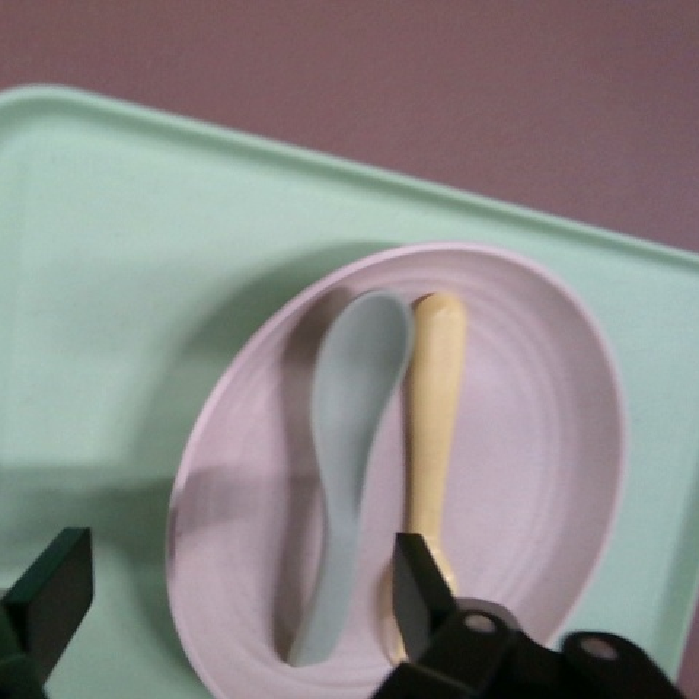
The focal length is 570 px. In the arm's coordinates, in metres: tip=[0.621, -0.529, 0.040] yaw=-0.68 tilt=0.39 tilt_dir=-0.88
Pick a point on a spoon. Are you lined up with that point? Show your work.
Spoon: pixel (351, 437)
Where the gripper would land: (217, 530)
Error right in the image ~ 0.045 m
Error up in the image ~ 0.029 m
Image right, in the arm's axes = (cos(yaw), sin(yaw)) = (cos(-0.68), sin(-0.68)) = (0.778, -0.629)
Image up, in the arm's axes = (-sin(yaw), cos(yaw)) = (0.629, 0.778)
Move = error right * image right + error up * image up = 0.045 * (0.778, -0.629) + 0.029 * (0.629, 0.778) = (0.053, -0.006) m
Goal = tip + move = (0.621, -0.529) + (0.053, -0.006) = (0.674, -0.535) m
Length of the move = sqrt(0.053**2 + (-0.006)**2) = 0.053 m
Lined up (within 0.02 m)? 0.053 >= 0.02, so no
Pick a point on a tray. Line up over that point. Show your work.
Tray: pixel (70, 335)
Where the gripper would land: (217, 530)
Error right in the image ~ -0.040 m
Error up in the image ~ 0.068 m
Image right, in the arm's axes = (cos(yaw), sin(yaw)) = (cos(-0.68), sin(-0.68)) = (0.778, -0.629)
Image up, in the arm's axes = (-sin(yaw), cos(yaw)) = (0.629, 0.778)
Move = error right * image right + error up * image up = -0.040 * (0.778, -0.629) + 0.068 * (0.629, 0.778) = (0.012, 0.078) m
Goal = tip + move = (0.621, -0.529) + (0.012, 0.078) = (0.633, -0.451) m
Length of the move = sqrt(0.012**2 + 0.078**2) = 0.079 m
Lined up before moving (within 0.02 m)? 0.079 >= 0.02, so no
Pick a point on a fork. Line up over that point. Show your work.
Fork: pixel (434, 423)
Where the gripper would land: (217, 530)
Error right in the image ~ 0.081 m
Error up in the image ~ 0.029 m
Image right, in the arm's axes = (cos(yaw), sin(yaw)) = (cos(-0.68), sin(-0.68)) = (0.778, -0.629)
Image up, in the arm's axes = (-sin(yaw), cos(yaw)) = (0.629, 0.778)
Move = error right * image right + error up * image up = 0.081 * (0.778, -0.629) + 0.029 * (0.629, 0.778) = (0.081, -0.028) m
Goal = tip + move = (0.621, -0.529) + (0.081, -0.028) = (0.702, -0.557) m
Length of the move = sqrt(0.081**2 + (-0.028)**2) = 0.086 m
Lined up before moving (within 0.02 m)? 0.086 >= 0.02, so no
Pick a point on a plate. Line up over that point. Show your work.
Plate: pixel (536, 466)
Where the gripper would land: (217, 530)
Error right in the image ~ 0.136 m
Error up in the image ~ 0.002 m
Image right, in the arm's axes = (cos(yaw), sin(yaw)) = (cos(-0.68), sin(-0.68)) = (0.778, -0.629)
Image up, in the arm's axes = (-sin(yaw), cos(yaw)) = (0.629, 0.778)
Move = error right * image right + error up * image up = 0.136 * (0.778, -0.629) + 0.002 * (0.629, 0.778) = (0.107, -0.084) m
Goal = tip + move = (0.621, -0.529) + (0.107, -0.084) = (0.728, -0.613) m
Length of the move = sqrt(0.107**2 + (-0.084)**2) = 0.136 m
Lined up before moving (within 0.02 m)? 0.136 >= 0.02, so no
